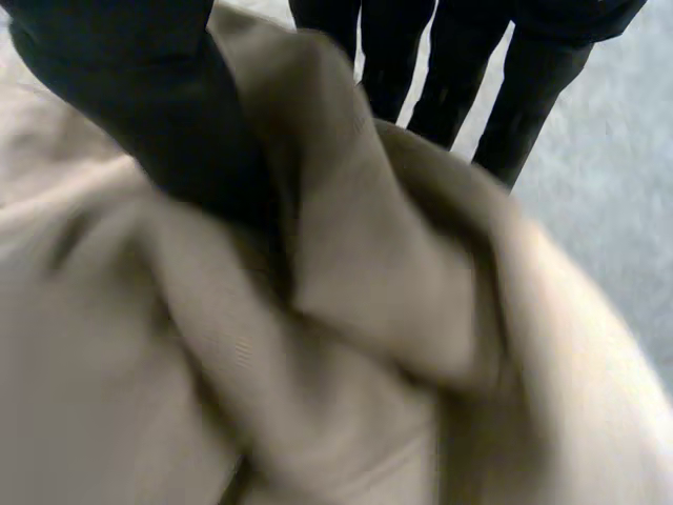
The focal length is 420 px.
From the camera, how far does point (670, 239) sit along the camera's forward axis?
57.3 cm

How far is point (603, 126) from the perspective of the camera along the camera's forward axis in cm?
52.8

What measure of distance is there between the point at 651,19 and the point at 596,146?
15.0 cm

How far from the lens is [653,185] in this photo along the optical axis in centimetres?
55.0

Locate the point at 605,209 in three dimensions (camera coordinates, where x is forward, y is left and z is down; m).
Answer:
(0.563, -0.373, -0.054)

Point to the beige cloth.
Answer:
[347,346]

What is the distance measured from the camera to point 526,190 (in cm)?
56.0

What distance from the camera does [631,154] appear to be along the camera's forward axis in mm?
538

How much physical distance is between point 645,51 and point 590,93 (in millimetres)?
72

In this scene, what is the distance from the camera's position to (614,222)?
1.866 feet

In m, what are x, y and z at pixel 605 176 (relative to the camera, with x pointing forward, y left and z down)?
(0.549, -0.364, -0.097)

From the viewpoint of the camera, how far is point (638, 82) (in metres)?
0.509

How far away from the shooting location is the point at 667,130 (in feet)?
1.728

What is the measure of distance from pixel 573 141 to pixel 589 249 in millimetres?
157

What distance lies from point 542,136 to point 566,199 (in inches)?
3.74
